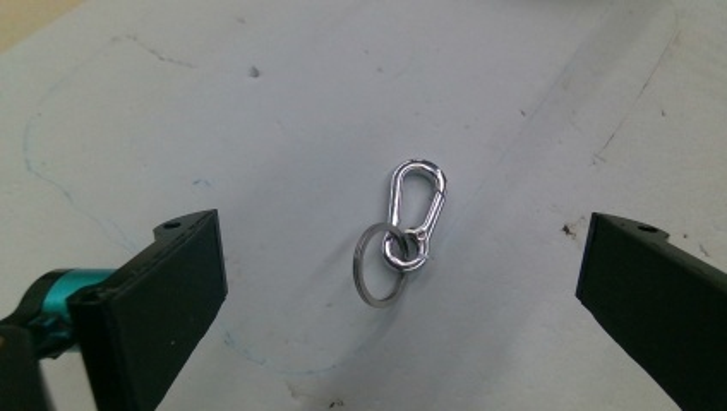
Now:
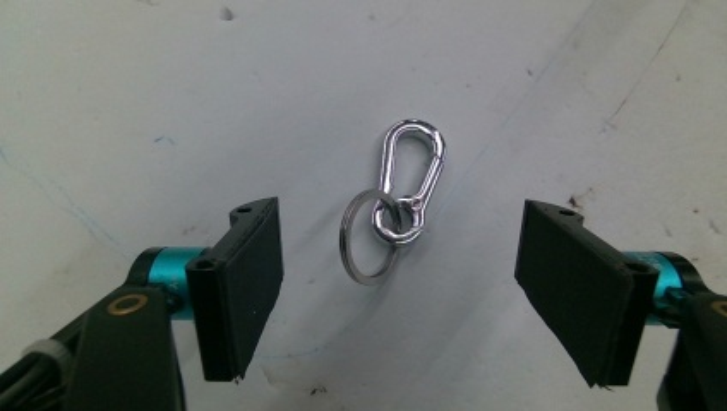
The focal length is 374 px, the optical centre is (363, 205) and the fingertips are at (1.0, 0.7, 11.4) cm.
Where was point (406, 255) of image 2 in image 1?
[413, 280]
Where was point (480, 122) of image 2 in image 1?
[479, 159]
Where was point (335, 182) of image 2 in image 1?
[348, 216]
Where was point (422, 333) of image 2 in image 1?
[430, 351]
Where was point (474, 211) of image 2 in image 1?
[474, 240]
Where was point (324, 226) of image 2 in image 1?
[340, 256]
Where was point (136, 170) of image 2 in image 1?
[177, 209]
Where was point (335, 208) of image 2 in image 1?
[349, 239]
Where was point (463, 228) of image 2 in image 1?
[465, 256]
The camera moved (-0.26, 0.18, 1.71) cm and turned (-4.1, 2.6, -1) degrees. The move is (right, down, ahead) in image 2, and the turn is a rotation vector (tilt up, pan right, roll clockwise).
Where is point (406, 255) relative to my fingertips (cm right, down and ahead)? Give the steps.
Same point in image 1: (413, 280)
Lens distortion: small
With the camera's turn undone = (413, 280) rotated by (4.1, -2.6, 1) degrees = (394, 253)
Shift in x = 394 - 406 = -12 px
Pixels from centre = 394 - 363 = 31 px
Depth = (focal length * move right - pixels from centre * move ahead) / shift = (374 * (-0.26) - 31 * 1.71) / (-12) = (-97.24 - 53.01) / (-12) = -150.25 / (-12) = 12.5 cm
Right of the camera = (x - centre x) * depth / focal length = (406 - 363) * 12.5 / 374 = 1.4 cm
Down from the camera = (y - centre y) * depth / focal length = (255 - 205) * 12.5 / 374 = 1.7 cm
From the fingertips = (right, down, depth) - fingertips = (1.4, 1.7, 12.5) - (1.0, 0.7, 11.4) = (0.4, 1.0, 1.1) cm
Between the fingers? maybe
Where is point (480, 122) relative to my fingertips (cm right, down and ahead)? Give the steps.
Same point in image 1: (479, 159)
Lens distortion: small
With the camera's turn undone = (479, 159) rotated by (4.1, -2.6, 1) degrees = (463, 134)
Shift in x = 463 - 480 = -17 px
Pixels from centre = 463 - 363 = 100 px
Depth = (focal length * move right - pixels from centre * move ahead) / shift = (374 * (-0.26) - 100 * 1.71) / (-17) = (-97.24 - 171) / (-17) = -268.24 / (-17) = 15.8 cm
Right of the camera = (x - centre x) * depth / focal length = (480 - 363) * 15.8 / 374 = 4.9 cm
Down from the camera = (y - centre y) * depth / focal length = (122 - 205) * 15.8 / 374 = -3.5 cm
From the fingertips = (right, down, depth) - fingertips = (4.9, -3.5, 15.8) - (1.0, 0.7, 11.4) = (3.9, -4.2, 4.4) cm
Between the fingers? no
